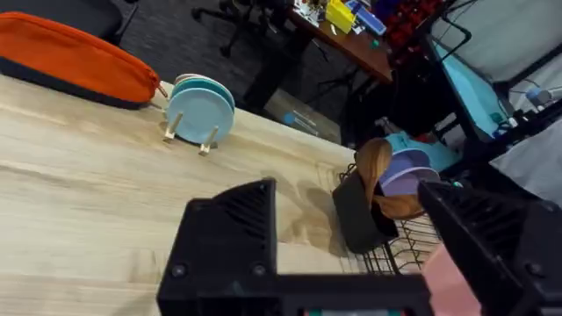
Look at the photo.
is the small wooden stand at [170, 132] closer than 1100 mm to the camera
yes
How much distance separates the camera from the orange pouch at [75, 56]?
The orange pouch at [75, 56] sits 497 mm from the camera.
Which is more close to camera, point [83, 214] or point [468, 75]?
When point [83, 214] and point [468, 75] are compared by distance to the camera, the closer is point [83, 214].
Looking at this photo, what's the depth of point [239, 43]?
The depth of point [239, 43] is 2559 mm.
How far is point [218, 19] from where the picture was taken?
Looking through the camera, point [218, 19] is about 2581 mm away.
